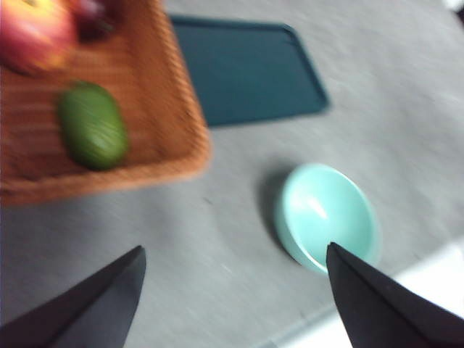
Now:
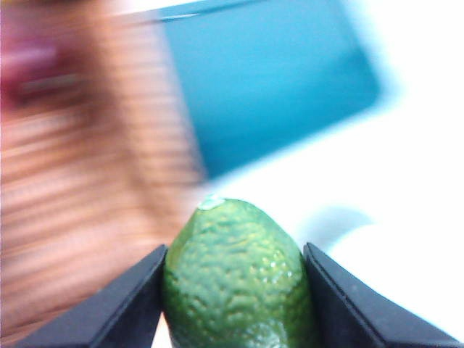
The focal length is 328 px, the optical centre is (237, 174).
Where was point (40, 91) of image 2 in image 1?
[101, 30]
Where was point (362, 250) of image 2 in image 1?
[303, 195]
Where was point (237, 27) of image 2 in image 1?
[227, 38]
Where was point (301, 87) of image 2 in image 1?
[267, 83]
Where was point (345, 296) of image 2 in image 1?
on the gripper
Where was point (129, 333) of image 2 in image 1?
on the gripper
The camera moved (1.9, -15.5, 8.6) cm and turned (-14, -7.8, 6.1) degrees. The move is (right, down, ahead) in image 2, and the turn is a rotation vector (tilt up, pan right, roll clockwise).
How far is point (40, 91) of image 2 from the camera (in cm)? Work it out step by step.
Match in image 1: (101, 30)
Lens distortion: small
Corrected for the turn = (101, 30) rotated by (14, 7.8, -6.1) degrees = (116, -52)
Disparity in y = -52 - 91 = -143 px
Pixels from centre = -52 - 174 = -226 px
Depth = (focal length * move down - pixels from centre * move ahead) / disparity = (328 * (-15.5) - (-226) * 8.6) / (-143) = (-5084 - (-1943.6)) / (-143) = -3140.4 / (-143) = 22.0 cm
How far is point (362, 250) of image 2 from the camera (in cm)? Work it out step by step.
Match in image 1: (303, 195)
Lens distortion: small
Corrected for the turn = (303, 195) rotated by (14, 7.8, -6.1) degrees = (350, 103)
Disparity in y = 103 - 250 = -147 px
Pixels from centre = 103 - 174 = -71 px
Depth = (focal length * move down - pixels from centre * move ahead) / disparity = (328 * (-15.5) - (-71) * 8.6) / (-147) = (-5084 - (-610.6)) / (-147) = -4473.4 / (-147) = 30.4 cm
